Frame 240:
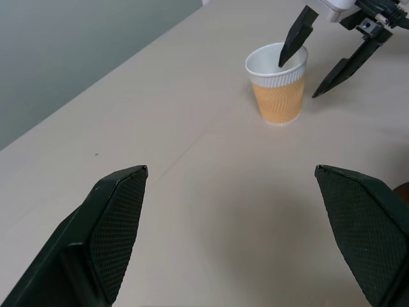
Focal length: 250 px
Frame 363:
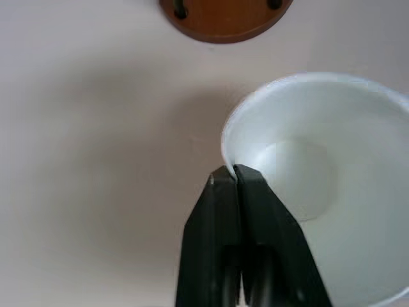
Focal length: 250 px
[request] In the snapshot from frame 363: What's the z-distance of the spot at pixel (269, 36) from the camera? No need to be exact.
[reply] 7 inches.
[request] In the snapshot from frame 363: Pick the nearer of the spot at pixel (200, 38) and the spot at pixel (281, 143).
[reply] The spot at pixel (281, 143).
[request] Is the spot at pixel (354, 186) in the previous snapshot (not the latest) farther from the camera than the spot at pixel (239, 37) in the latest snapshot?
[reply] No.
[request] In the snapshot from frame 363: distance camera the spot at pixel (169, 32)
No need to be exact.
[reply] 7 inches.
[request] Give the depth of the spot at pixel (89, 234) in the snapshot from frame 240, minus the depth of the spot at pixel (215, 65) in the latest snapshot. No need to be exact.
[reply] -5 inches.
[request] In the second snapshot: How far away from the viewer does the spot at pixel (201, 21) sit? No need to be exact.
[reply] 7 inches.
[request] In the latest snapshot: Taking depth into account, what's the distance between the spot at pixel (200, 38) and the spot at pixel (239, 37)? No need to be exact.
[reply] 1 inch.
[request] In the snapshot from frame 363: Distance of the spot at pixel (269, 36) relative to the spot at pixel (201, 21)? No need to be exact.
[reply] 2 inches.
